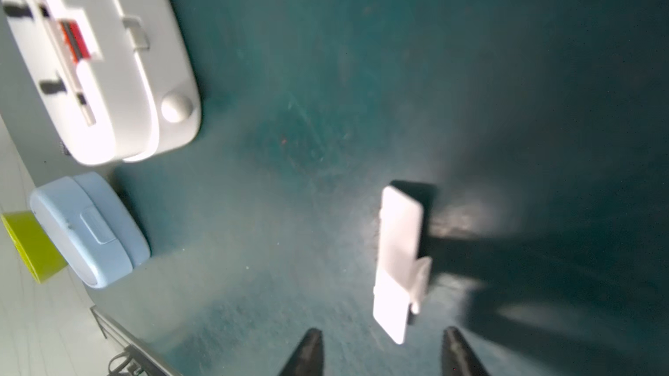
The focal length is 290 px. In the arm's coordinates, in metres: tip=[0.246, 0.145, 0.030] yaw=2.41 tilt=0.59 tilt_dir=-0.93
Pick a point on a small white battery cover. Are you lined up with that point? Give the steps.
Small white battery cover: pixel (397, 258)
Spot straight below the gripper: (404, 309)
Error right in the image ≈ -0.003 m
Error up in the image ≈ 0.019 m
Image right, in the arm's axes = (cos(yaw), sin(yaw)) = (cos(2.41), sin(2.41)) = (-0.744, 0.668)
Image up, in the arm's axes = (-sin(yaw), cos(yaw)) = (-0.668, -0.744)
Move = error right × image right + error up × image up = -0.003 × (-0.744, 0.668) + 0.019 × (-0.668, -0.744) = (-0.010, -0.016) m
Goal = tip + move = (0.246, 0.145) + (-0.010, -0.016) = (0.236, 0.129) m
Length of the move = √((-0.010)² + (-0.016)²) = 0.019 m
Lined up (within 0.02 m)? 0.019 < 0.02, so yes
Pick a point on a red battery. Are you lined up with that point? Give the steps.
Red battery: pixel (74, 39)
Spot straight below the gripper: (404, 309)
Error right in the image ≈ -0.134 m
Error up in the image ≈ 0.088 m
Image right, in the arm's axes = (cos(yaw), sin(yaw)) = (cos(2.41), sin(2.41)) = (-0.744, 0.668)
Image up, in the arm's axes = (-sin(yaw), cos(yaw)) = (-0.668, -0.744)
Move = error right × image right + error up × image up = -0.134 × (-0.744, 0.668) + 0.088 × (-0.668, -0.744) = (0.041, -0.155) m
Goal = tip + move = (0.246, 0.145) + (0.041, -0.155) = (0.287, -0.010) m
Length of the move = √(0.041² + (-0.155)²) = 0.160 m
Lined up (within 0.02 m)? 0.160 ≥ 0.02, so no
